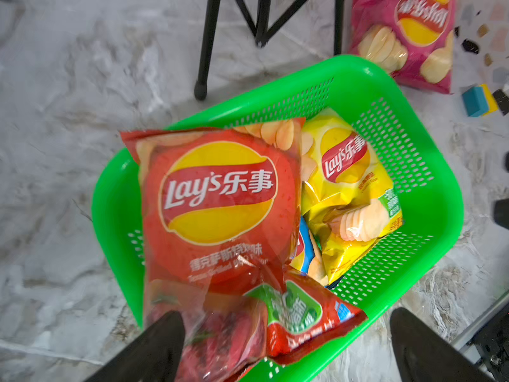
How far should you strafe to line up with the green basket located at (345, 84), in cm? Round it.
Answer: right: 8
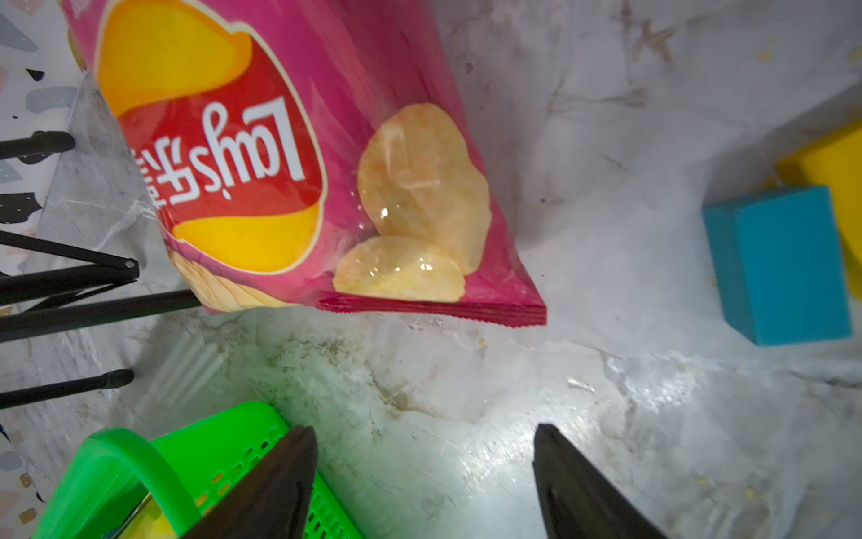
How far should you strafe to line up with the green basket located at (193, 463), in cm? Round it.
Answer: left: 15
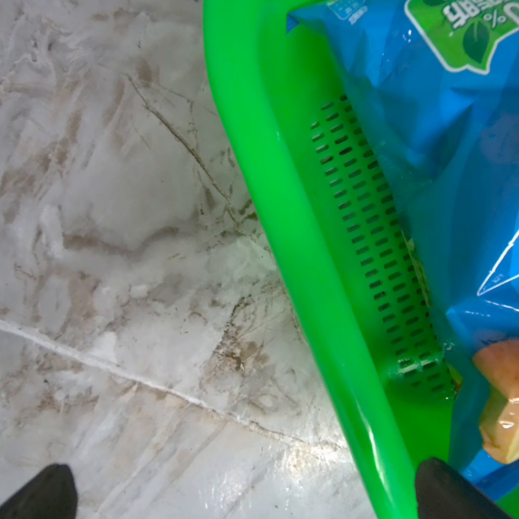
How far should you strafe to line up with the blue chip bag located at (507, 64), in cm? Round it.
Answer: right: 9
